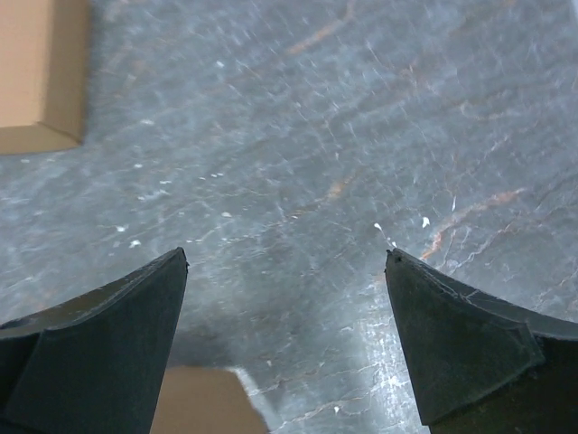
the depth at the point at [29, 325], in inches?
I'd estimate 2.8 in.
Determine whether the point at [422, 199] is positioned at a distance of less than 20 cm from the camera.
no
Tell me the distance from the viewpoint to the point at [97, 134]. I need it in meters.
That's 0.420 m.
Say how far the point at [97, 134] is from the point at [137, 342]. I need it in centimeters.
They're about 39.4 cm apart.
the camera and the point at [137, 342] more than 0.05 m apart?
yes
